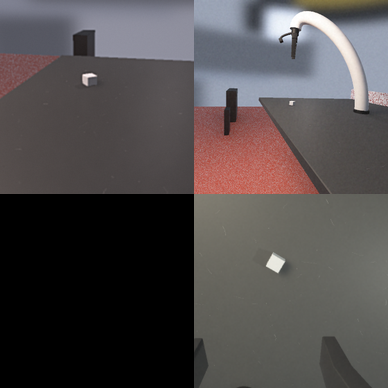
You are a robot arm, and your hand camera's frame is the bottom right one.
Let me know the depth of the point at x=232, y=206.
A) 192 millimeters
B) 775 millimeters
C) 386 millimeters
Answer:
C
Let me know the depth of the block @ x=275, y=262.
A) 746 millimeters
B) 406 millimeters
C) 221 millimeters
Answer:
B
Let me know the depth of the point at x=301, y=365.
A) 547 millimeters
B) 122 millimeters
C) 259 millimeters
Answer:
A
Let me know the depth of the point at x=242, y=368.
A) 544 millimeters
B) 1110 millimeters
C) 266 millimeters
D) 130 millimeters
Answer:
A
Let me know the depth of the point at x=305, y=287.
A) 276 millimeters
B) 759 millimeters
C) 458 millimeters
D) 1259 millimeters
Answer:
C
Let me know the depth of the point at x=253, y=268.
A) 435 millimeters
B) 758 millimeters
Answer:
A
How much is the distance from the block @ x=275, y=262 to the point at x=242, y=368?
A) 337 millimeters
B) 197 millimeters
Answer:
A
